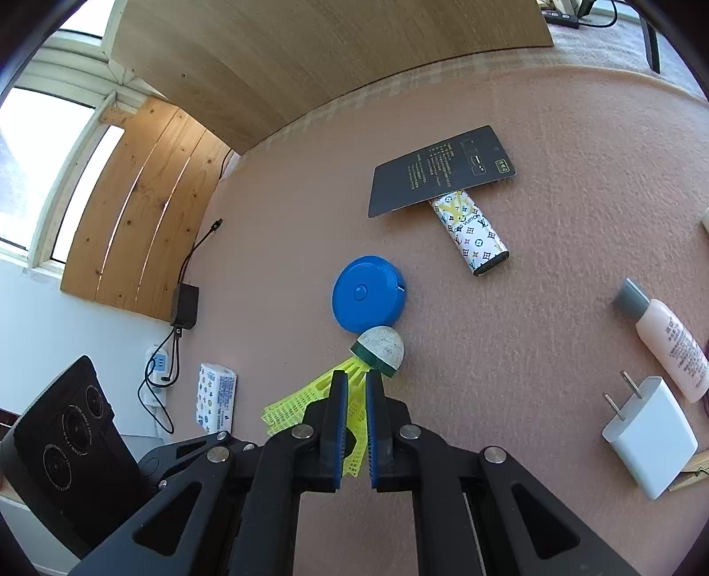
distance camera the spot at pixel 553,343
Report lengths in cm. 10.4 centimeters
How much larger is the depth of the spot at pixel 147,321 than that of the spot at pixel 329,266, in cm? 23.0 centimeters
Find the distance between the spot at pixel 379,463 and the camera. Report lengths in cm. 6.6 centimeters
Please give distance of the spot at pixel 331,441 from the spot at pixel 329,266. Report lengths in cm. 15.4 centimeters
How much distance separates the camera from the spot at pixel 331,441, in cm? 7.3 centimeters
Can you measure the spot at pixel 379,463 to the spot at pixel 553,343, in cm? 9.7 centimeters
